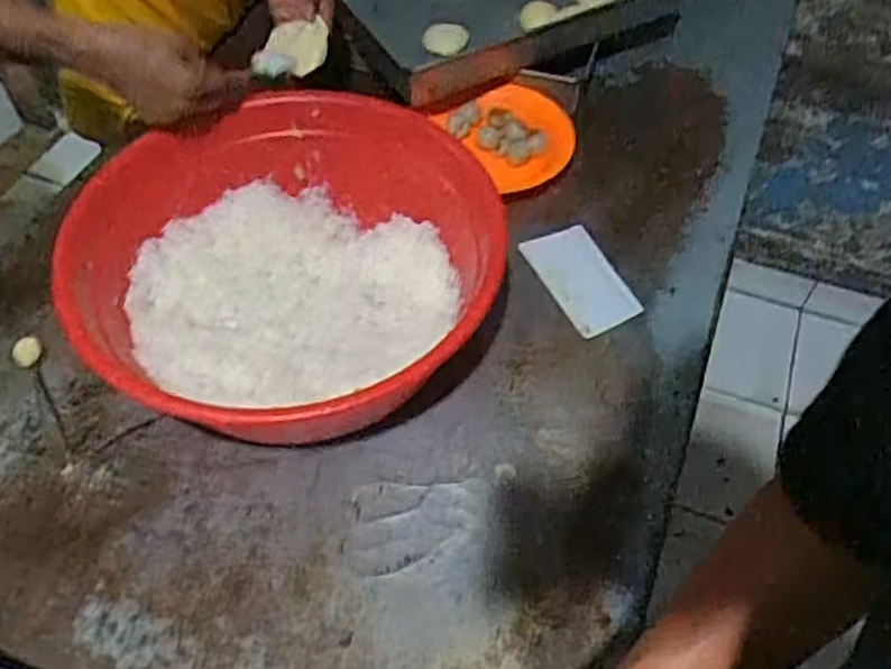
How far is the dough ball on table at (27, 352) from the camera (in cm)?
83.1
